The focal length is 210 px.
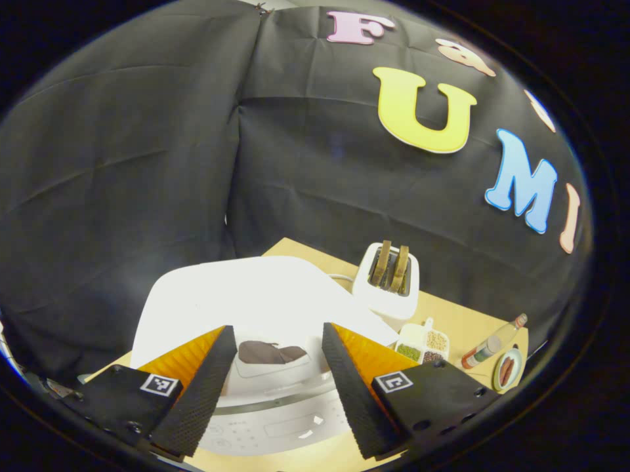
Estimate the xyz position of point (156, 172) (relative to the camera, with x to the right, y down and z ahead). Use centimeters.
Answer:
(-38.8, -19.0, 39.1)

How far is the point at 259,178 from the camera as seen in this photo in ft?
2.104

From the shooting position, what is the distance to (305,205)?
0.640 meters

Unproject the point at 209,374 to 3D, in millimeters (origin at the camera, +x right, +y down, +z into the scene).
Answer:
(-49, 82, 74)

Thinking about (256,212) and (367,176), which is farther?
(256,212)

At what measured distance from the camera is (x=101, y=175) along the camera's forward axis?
26.3 cm

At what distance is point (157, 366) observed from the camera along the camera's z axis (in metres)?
0.063

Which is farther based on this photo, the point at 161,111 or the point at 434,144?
the point at 434,144

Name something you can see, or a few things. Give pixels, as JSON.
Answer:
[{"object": "closed rice cooker", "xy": [247, 294]}]

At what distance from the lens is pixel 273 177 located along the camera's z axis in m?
0.625

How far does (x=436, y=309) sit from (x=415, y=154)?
483 mm

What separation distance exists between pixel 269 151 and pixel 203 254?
450mm

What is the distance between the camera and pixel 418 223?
21.43 inches

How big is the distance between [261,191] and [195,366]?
649mm

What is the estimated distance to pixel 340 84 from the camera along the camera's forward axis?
42.8 cm

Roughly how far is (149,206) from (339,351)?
22.14 inches

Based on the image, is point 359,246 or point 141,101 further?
point 359,246

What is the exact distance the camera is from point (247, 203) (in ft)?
2.322
